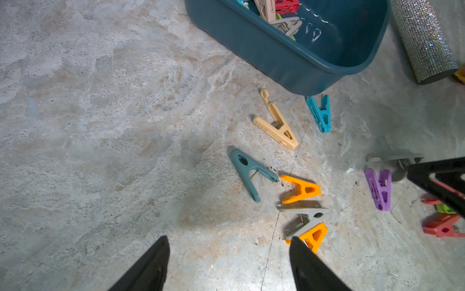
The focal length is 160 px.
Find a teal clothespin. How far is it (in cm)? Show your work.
Pixel: (322, 113)
Edges: (312, 114), (330, 113)
Span in pixels = sqrt((330 - 312)^2 + (114 - 113)^2) = 18 px
Real span ≈ 2.2 cm
Distance from the camera = focal length * real span / span in pixels = 160 * 2.2 / 18 = 19.6 cm
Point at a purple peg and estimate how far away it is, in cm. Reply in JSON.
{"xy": [380, 186], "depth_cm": 20.4}
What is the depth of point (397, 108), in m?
0.243
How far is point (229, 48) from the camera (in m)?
0.215
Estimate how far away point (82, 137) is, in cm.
16.8
